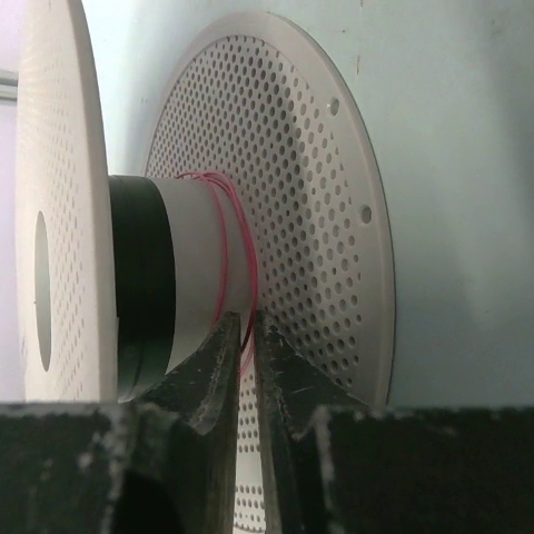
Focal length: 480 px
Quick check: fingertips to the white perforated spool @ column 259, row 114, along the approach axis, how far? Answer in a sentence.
The approach depth from the fingertips to the white perforated spool @ column 259, row 114 is about 58 millimetres.
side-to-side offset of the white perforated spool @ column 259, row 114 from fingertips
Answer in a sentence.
The arm's lateral step to align the jaws with the white perforated spool @ column 259, row 114 is 4 millimetres to the right.
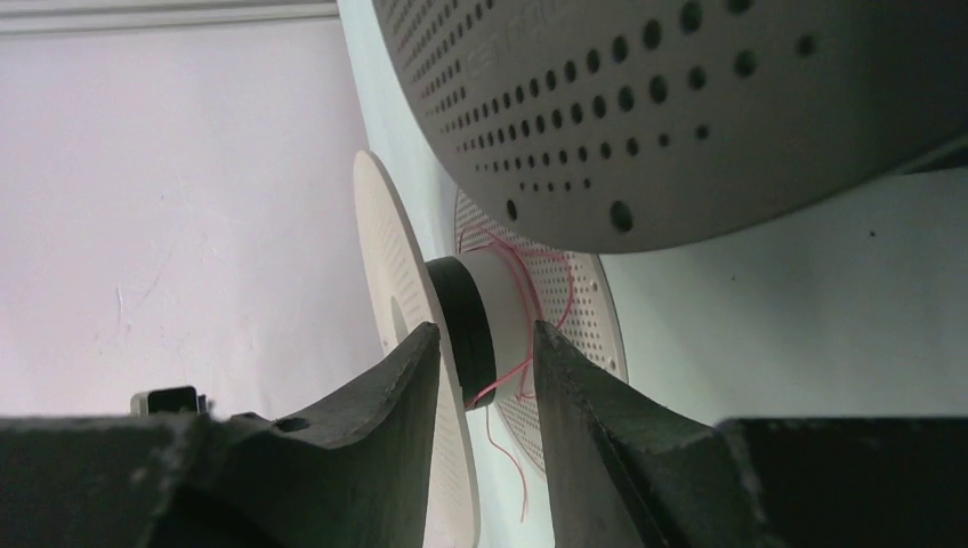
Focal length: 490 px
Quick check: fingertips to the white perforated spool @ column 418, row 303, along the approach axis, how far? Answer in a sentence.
The approach depth from the fingertips to the white perforated spool @ column 418, row 303 is about 24 millimetres.
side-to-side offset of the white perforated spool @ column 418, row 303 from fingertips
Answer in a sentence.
The arm's lateral step to align the jaws with the white perforated spool @ column 418, row 303 is 25 millimetres to the left.
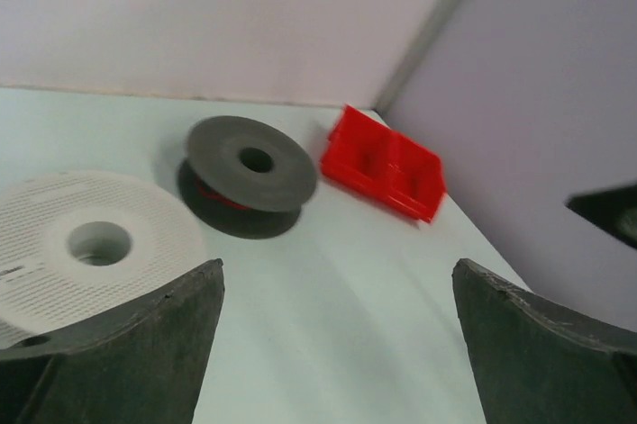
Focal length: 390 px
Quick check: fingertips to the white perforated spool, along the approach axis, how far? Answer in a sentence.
The approach depth from the fingertips to the white perforated spool is about 78 millimetres.
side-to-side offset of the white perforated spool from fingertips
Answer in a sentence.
The arm's lateral step to align the jaws with the white perforated spool is 251 millimetres to the left.
